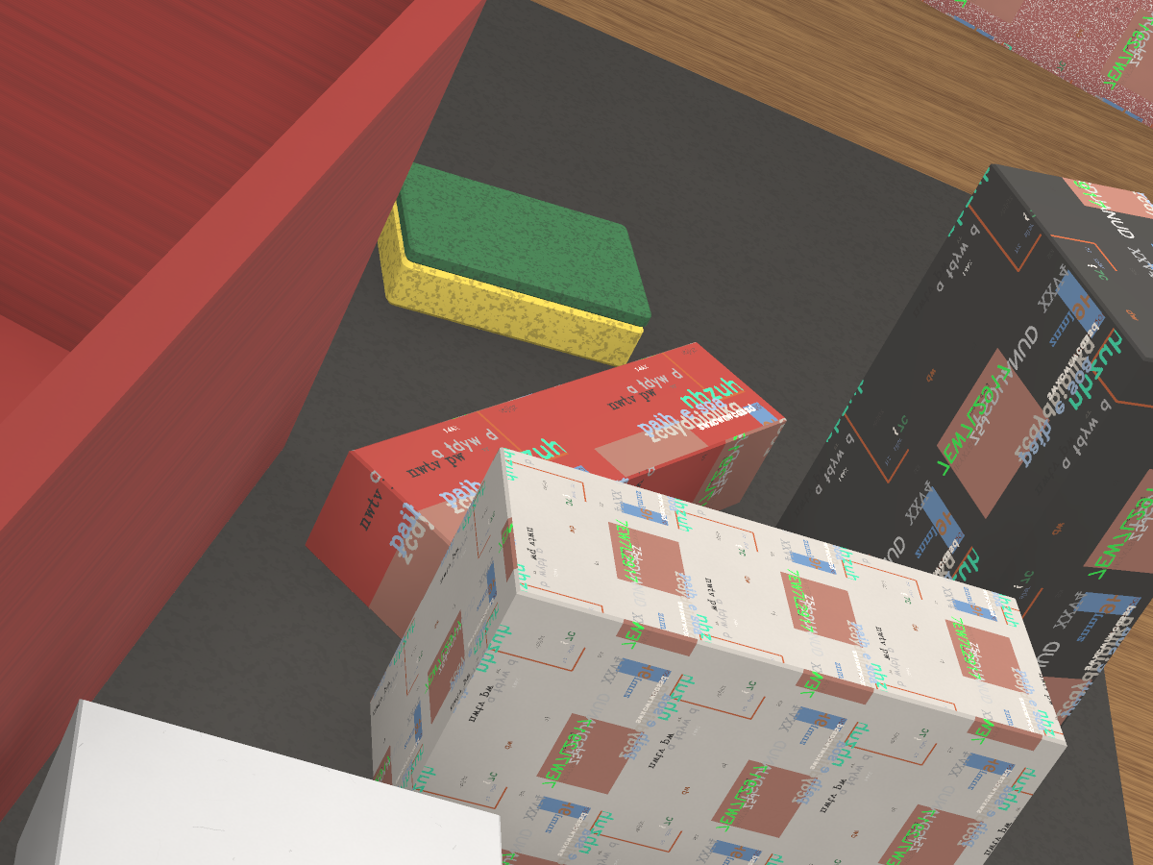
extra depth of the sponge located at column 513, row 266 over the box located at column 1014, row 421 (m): 0.16
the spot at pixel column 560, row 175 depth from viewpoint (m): 1.05
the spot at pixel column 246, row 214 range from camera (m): 0.58
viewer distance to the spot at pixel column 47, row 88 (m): 0.77
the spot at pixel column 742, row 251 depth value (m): 1.06
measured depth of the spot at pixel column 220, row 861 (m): 0.59
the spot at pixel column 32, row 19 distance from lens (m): 0.76
